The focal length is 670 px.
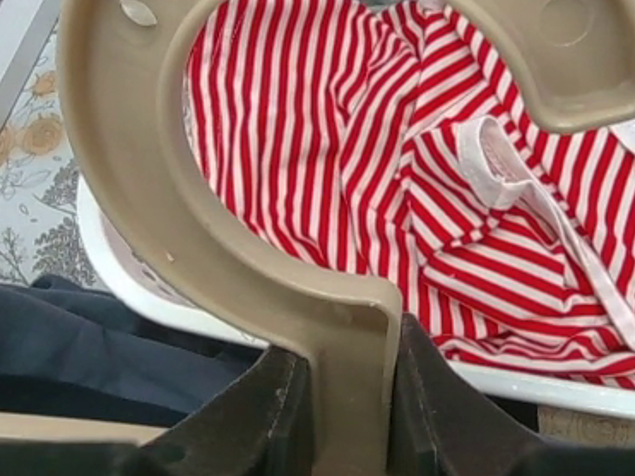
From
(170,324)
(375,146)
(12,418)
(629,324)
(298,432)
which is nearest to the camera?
(298,432)

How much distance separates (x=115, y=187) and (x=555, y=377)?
204 millimetres

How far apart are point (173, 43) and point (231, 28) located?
28.4 cm

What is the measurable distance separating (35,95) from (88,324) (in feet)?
0.81

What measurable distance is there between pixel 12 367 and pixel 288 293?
0.17 m

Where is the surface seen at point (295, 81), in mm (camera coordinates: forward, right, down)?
(353, -11, -82)

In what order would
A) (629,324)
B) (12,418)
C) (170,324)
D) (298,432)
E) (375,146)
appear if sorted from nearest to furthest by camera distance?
(298,432) < (12,418) < (629,324) < (170,324) < (375,146)

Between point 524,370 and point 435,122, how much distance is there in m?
0.12

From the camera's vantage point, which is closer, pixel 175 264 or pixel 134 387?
pixel 175 264

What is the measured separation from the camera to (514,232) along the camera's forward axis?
273mm

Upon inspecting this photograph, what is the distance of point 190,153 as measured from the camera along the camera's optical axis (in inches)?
3.88

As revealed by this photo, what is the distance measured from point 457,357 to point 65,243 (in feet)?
0.84

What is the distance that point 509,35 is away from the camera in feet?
0.26

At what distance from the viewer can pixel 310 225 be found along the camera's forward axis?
32.1 centimetres

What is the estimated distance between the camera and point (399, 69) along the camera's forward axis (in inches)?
12.41

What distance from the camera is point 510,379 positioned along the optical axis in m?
0.24

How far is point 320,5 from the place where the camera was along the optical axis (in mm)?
361

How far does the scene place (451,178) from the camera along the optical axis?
275mm

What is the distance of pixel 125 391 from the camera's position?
0.28 metres

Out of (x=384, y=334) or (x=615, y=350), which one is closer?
(x=384, y=334)

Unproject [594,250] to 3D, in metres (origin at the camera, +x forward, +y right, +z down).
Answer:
(0.269, 0.114, 0.005)

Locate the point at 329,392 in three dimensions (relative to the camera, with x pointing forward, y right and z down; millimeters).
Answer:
(117, 2, 27)

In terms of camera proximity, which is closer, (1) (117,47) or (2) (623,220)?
(1) (117,47)
